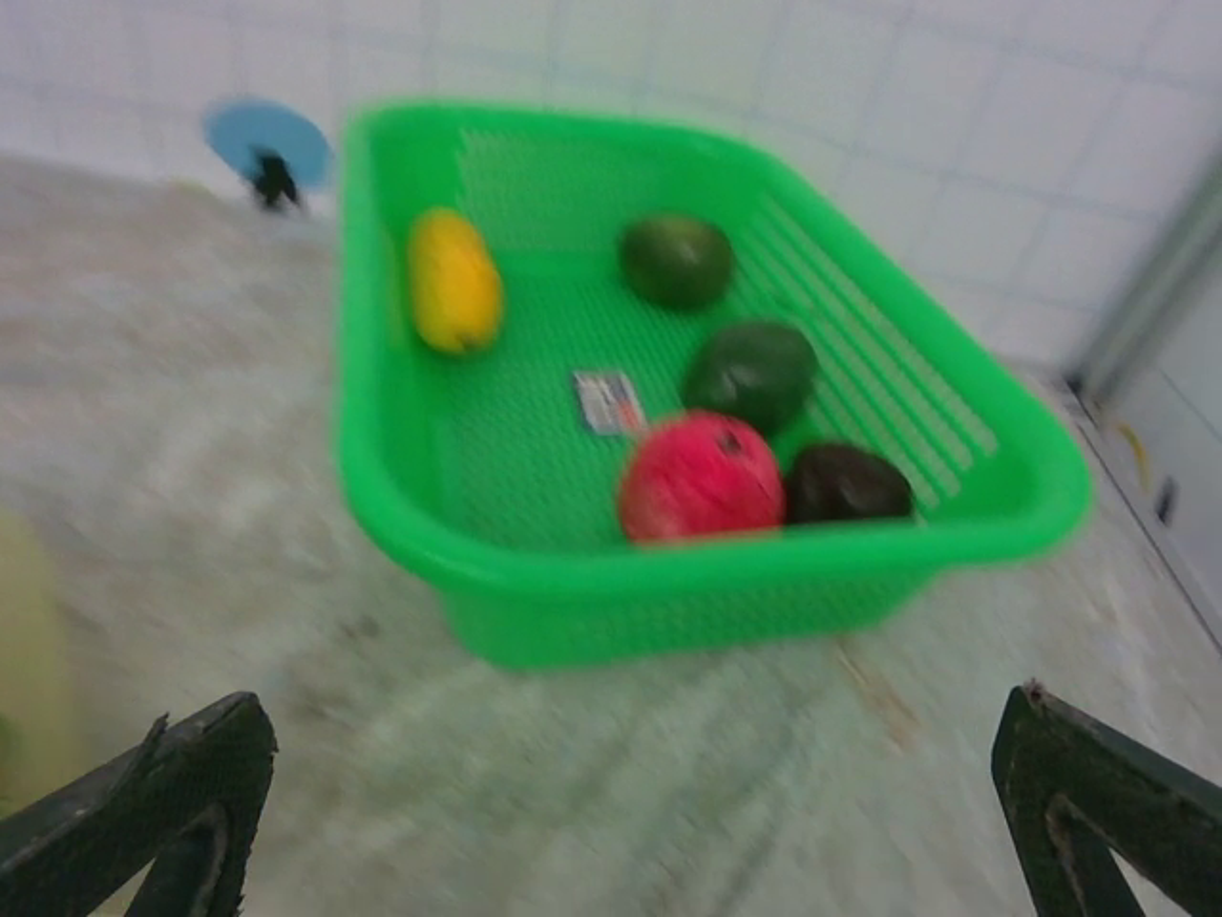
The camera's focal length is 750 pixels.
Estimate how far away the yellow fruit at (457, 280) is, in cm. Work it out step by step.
Real span ≈ 4.7 cm
Edge pixels: (410, 284), (499, 277)
Span in pixels = sqrt((499 - 410)^2 + (284 - 277)^2) = 89 px
Distance from the camera = focal length * real span / span in pixels = 750 * 4.7 / 89 = 39.6 cm
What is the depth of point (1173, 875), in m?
0.07
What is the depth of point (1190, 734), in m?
0.31
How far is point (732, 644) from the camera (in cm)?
29.5
